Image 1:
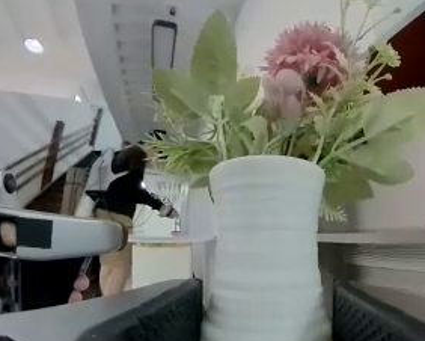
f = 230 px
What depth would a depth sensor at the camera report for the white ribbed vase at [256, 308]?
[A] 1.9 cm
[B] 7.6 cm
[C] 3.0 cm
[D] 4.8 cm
[B] 7.6 cm
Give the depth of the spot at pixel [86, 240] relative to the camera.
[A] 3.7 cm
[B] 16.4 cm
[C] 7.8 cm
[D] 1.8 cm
[B] 16.4 cm
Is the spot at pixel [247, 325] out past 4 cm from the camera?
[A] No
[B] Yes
[B] Yes
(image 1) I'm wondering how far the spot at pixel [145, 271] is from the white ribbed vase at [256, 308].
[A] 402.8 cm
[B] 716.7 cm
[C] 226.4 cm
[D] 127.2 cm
[D] 127.2 cm
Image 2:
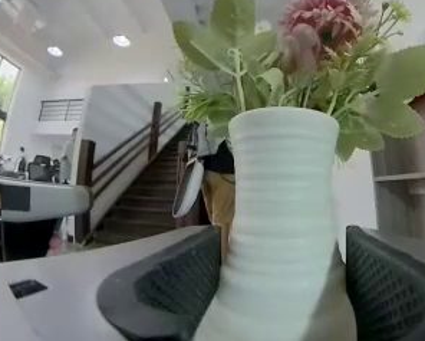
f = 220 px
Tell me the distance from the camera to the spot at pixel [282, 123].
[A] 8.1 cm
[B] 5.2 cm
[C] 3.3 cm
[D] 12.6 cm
[A] 8.1 cm
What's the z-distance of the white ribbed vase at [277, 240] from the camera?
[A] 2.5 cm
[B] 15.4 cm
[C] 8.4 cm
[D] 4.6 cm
[C] 8.4 cm
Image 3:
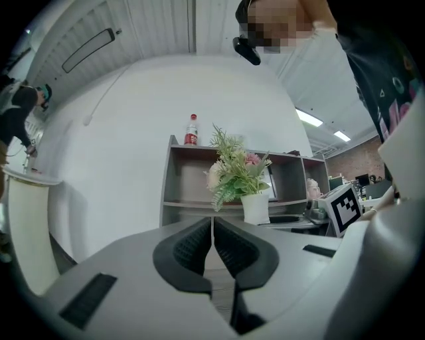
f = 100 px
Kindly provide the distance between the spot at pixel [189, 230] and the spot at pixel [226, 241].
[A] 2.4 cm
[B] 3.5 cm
[B] 3.5 cm
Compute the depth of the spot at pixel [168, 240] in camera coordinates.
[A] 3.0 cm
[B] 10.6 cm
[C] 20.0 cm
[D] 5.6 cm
[D] 5.6 cm
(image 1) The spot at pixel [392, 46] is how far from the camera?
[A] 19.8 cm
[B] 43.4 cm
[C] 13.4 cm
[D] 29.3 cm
[A] 19.8 cm
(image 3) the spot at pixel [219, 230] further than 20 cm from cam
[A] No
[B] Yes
[A] No
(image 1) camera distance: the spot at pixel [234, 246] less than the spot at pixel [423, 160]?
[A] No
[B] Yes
[B] Yes
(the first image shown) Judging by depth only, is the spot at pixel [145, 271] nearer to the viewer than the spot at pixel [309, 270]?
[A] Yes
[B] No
[B] No
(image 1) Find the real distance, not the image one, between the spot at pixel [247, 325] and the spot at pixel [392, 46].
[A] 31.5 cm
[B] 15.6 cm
[A] 31.5 cm
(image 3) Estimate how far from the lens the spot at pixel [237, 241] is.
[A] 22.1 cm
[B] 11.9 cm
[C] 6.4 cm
[C] 6.4 cm
